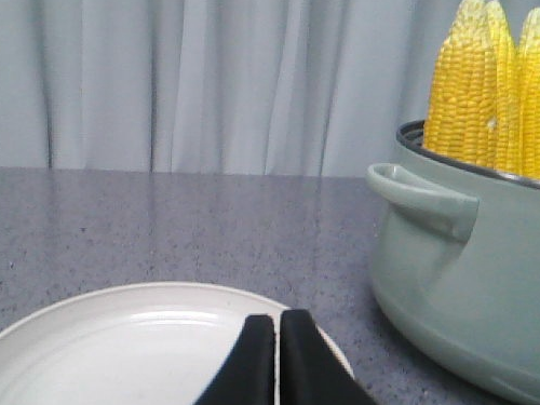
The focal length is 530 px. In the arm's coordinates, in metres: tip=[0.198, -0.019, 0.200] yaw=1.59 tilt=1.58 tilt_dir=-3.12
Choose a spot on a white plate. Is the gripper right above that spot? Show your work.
White plate: pixel (71, 392)
Where the gripper would land: below the image
Offset right in the image ≈ -0.094 m
Offset up in the image ≈ 0.132 m
Image right, in the arm's axes = (cos(yaw), sin(yaw)) = (cos(1.59), sin(1.59)) = (-0.019, 1.000)
Image up, in the arm's axes = (-sin(yaw), cos(yaw)) = (-1.000, -0.019)
Move = offset right × image right + offset up × image up = -0.094 × (-0.019, 1.000) + 0.132 × (-1.000, -0.019) = (-0.130, -0.097) m
New position = tip + move = (0.198, -0.019) + (-0.130, -0.097) = (0.068, -0.116) m
Length of the move = √((-0.130)² + (-0.097)²) = 0.162 m
Lined up (within 0.02 m)? 0.162 ≥ 0.02, so no
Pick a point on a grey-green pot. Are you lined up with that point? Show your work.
Grey-green pot: pixel (500, 270)
Where the gripper would land: below the image
Offset right in the image ≈ 0.126 m
Offset up in the image ≈ 0.149 m
Image right, in the arm's axes = (cos(yaw), sin(yaw)) = (cos(1.59), sin(1.59)) = (-0.019, 1.000)
Image up, in the arm's axes = (-sin(yaw), cos(yaw)) = (-1.000, -0.019)
Move = offset right × image right + offset up × image up = 0.126 × (-0.019, 1.000) + 0.149 × (-1.000, -0.019) = (-0.151, 0.123) m
New position = tip + move = (0.198, -0.019) + (-0.151, 0.123) = (0.047, 0.104) m
Length of the move = √((-0.151)² + 0.123²) = 0.195 m
Lined up (within 0.02 m)? 0.195 ≥ 0.02, so no
